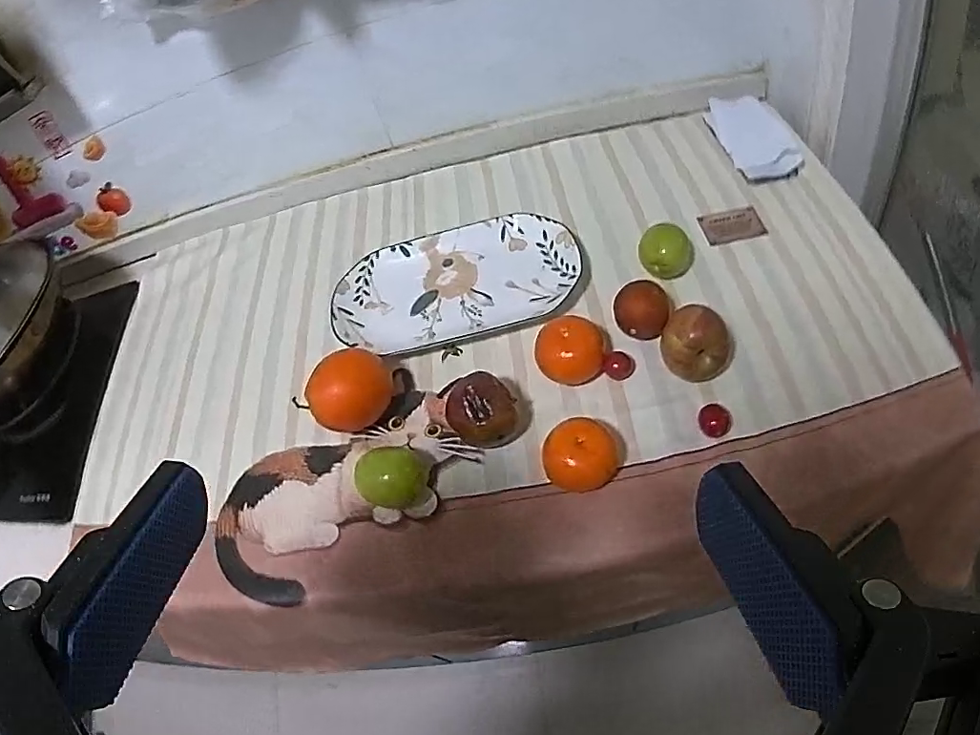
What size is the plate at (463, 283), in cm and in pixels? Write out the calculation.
True size ~ 27.4 cm
Opposite edges: (331, 318), (580, 252)
Apparent size = sqrt((580 - 331)**2 + (318 - 252)**2) = 258 px
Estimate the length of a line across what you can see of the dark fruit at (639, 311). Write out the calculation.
True size ~ 5.5 cm
Opposite edges: (627, 335), (654, 282)
Apparent size = sqrt((654 - 627)**2 + (335 - 282)**2) = 59 px
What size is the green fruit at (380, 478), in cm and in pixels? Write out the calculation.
True size ~ 6.2 cm
Opposite edges: (354, 478), (427, 478)
Apparent size = 427 - 354 = 73 px
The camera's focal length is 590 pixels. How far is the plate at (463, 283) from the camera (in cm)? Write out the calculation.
Distance from the camera = focal length * true size / apparent size = 590 * 27.4 / 258 = 62.7 cm
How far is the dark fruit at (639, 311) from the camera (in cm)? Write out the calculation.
Distance from the camera = focal length * true size / apparent size = 590 * 5.5 / 59 = 55.0 cm
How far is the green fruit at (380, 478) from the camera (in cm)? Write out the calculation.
Distance from the camera = focal length * true size / apparent size = 590 * 6.2 / 73 = 50.1 cm
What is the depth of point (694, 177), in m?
0.665
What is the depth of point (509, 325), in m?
0.569
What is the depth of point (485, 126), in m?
0.761
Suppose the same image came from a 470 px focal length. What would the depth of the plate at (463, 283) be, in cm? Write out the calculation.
Distance from the camera = focal length * true size / apparent size = 470 * 27.4 / 258 = 49.9 cm
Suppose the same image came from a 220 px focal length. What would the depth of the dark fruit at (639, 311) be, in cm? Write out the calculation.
Distance from the camera = focal length * true size / apparent size = 220 * 5.5 / 59 = 20.5 cm
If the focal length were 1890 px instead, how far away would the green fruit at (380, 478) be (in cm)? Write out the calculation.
Distance from the camera = focal length * true size / apparent size = 1890 * 6.2 / 73 = 160.5 cm
